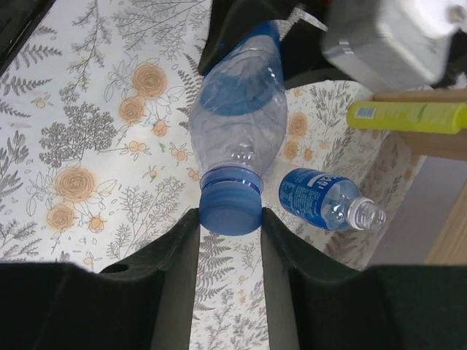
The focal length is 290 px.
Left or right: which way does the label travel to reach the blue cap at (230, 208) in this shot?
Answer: left
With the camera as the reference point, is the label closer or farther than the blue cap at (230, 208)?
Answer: farther
